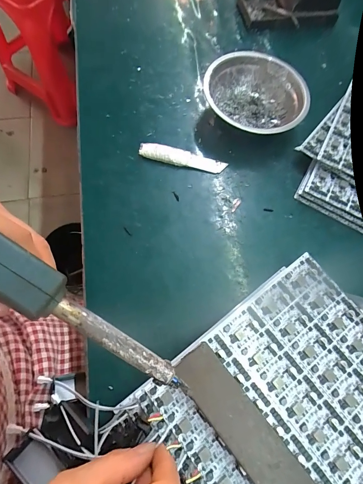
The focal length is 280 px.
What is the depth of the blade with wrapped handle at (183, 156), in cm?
34.0
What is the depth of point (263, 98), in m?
0.340
